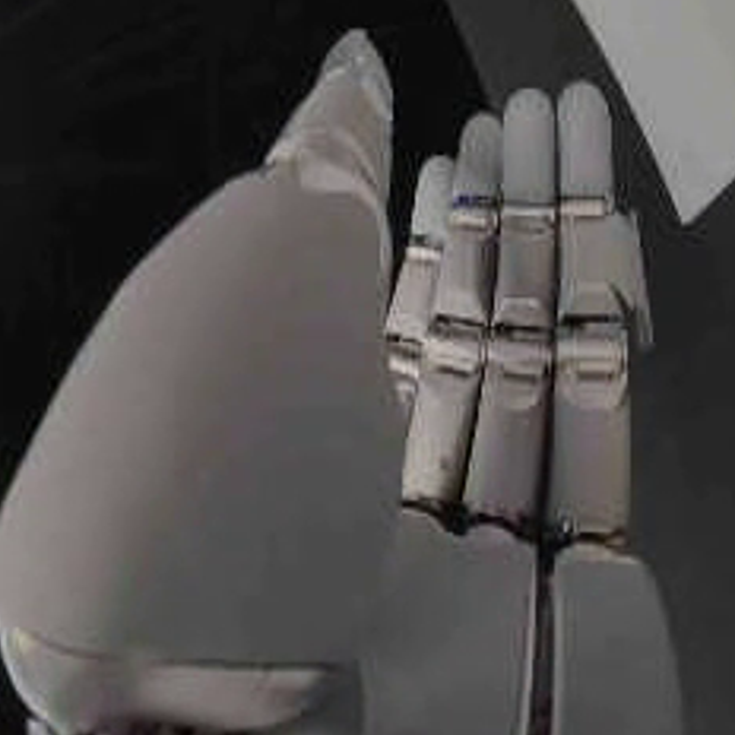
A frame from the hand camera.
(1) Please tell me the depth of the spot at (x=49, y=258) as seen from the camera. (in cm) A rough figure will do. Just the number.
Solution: 67
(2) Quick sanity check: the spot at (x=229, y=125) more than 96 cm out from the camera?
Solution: nope
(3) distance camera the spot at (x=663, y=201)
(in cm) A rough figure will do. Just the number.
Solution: 21
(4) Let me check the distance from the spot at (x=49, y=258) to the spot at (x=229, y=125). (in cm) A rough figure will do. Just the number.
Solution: 41
